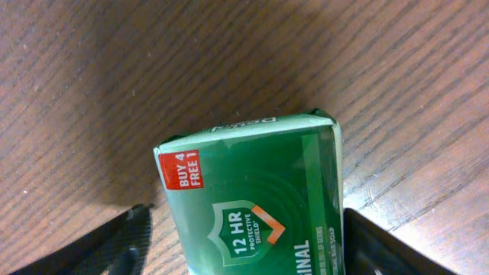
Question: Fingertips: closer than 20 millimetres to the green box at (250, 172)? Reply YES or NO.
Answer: NO

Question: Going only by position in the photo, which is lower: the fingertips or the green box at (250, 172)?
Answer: the fingertips

